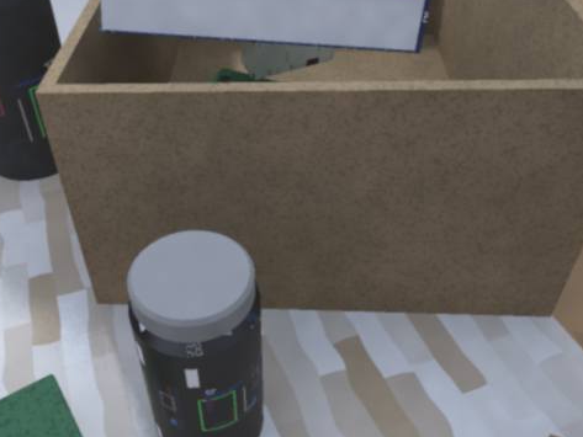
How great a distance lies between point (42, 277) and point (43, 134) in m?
0.130

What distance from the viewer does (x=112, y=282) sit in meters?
0.404

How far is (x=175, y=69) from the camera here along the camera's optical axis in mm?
652

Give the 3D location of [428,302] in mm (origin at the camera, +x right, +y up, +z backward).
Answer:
(87, -54, -415)

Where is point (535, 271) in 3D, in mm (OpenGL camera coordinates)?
(145, -32, -395)

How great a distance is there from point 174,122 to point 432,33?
18.62 inches

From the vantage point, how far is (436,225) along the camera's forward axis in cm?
36.9

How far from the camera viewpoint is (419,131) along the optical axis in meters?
0.324

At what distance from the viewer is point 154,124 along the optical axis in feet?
1.046

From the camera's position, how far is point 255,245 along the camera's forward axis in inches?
14.97

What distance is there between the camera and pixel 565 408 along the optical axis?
377mm

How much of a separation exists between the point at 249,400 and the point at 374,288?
129 mm

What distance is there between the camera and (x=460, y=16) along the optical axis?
59.9 centimetres

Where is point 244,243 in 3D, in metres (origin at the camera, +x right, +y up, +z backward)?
(-0.029, -0.015, -0.379)

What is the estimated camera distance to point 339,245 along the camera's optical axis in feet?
1.247
